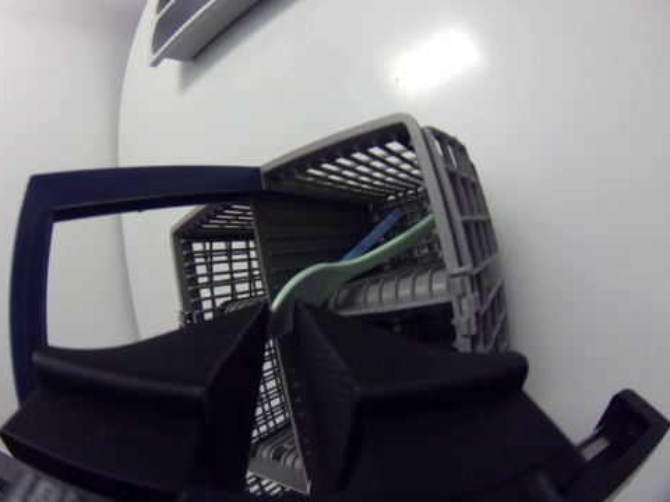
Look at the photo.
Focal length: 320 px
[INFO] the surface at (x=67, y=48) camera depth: 419 mm.
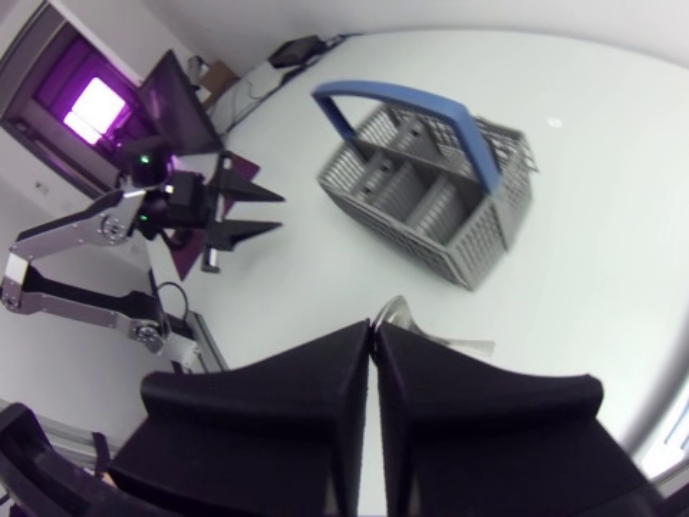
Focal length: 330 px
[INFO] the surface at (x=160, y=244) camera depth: 959 mm.
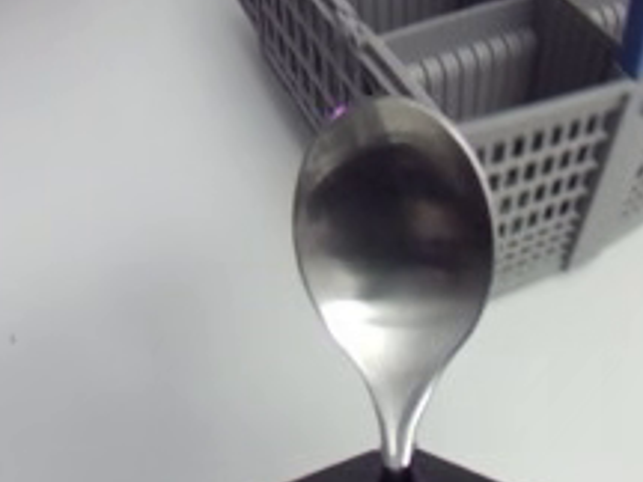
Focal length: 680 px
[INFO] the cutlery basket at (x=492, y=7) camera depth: 232 mm.
